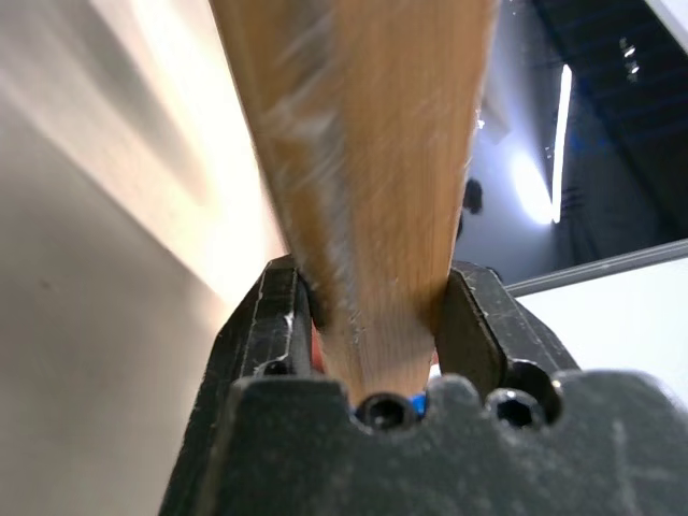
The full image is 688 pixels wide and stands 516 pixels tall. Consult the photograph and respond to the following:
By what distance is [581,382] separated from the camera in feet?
0.205

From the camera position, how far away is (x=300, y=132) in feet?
0.235

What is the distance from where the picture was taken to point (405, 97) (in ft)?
0.230

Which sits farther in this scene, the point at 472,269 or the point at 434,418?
the point at 472,269

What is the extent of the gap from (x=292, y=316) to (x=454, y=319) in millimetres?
32

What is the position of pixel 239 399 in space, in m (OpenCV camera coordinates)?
(-0.015, 0.021, 0.062)

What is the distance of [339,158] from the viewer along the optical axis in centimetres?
7.3

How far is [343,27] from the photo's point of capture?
0.199 feet

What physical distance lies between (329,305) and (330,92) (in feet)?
0.123

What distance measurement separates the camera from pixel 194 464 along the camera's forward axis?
0.064 metres

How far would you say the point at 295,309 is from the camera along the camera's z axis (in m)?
0.073

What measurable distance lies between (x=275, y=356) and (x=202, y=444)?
19 millimetres

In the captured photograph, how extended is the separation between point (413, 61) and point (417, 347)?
0.061 metres

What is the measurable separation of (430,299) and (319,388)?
31mm

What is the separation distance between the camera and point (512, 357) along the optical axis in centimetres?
6.4

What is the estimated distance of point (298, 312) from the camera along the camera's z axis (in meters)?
0.074

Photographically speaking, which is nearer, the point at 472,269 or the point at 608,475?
the point at 608,475

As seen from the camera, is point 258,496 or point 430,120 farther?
point 430,120

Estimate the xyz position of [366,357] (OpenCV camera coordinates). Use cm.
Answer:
(0.6, 2.2, 9.5)

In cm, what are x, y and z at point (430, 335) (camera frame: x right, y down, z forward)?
(2.1, 1.8, 9.5)

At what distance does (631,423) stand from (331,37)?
0.067 m
